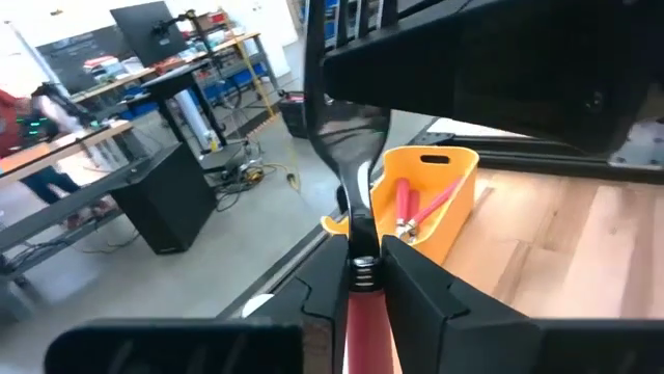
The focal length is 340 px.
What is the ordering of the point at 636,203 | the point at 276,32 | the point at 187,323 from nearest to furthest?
the point at 187,323, the point at 636,203, the point at 276,32

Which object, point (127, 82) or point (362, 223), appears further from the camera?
point (127, 82)

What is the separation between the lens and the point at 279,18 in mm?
5083

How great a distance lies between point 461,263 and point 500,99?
0.343 m

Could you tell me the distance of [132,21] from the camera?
8.151 ft

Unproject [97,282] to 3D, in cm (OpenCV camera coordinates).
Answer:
(-162.3, 62.7, 226.9)

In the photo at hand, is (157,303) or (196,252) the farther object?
(196,252)

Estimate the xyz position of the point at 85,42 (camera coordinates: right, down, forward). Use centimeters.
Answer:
(-279.6, -165.7, 372.5)

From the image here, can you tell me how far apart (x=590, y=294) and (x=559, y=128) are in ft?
1.012

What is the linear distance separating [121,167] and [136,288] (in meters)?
0.868

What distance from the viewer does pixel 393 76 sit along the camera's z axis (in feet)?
0.289

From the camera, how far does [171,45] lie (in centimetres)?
284.2

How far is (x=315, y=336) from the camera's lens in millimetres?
39

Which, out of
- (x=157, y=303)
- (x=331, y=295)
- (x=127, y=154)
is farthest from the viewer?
(x=127, y=154)

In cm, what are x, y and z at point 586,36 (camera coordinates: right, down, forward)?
(6.1, -3.7, 8.1)

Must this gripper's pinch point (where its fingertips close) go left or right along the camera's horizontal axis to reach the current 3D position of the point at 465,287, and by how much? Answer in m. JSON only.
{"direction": "right", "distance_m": 0.017}

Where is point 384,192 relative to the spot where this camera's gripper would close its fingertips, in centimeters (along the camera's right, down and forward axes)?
(6.5, -1.5, 39.9)

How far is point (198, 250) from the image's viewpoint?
7.342 ft

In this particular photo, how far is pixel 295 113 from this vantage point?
10.526ft

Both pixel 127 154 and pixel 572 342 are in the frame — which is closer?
pixel 572 342

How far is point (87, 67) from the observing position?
374.1cm

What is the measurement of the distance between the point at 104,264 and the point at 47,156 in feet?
2.814

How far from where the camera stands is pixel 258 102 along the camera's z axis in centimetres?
450.5

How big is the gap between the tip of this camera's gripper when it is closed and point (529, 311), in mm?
294

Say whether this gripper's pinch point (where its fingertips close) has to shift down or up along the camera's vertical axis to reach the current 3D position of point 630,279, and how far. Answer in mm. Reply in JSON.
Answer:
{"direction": "down", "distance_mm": 67}

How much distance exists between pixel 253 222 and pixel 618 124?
2.340m

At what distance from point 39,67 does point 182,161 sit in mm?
2189
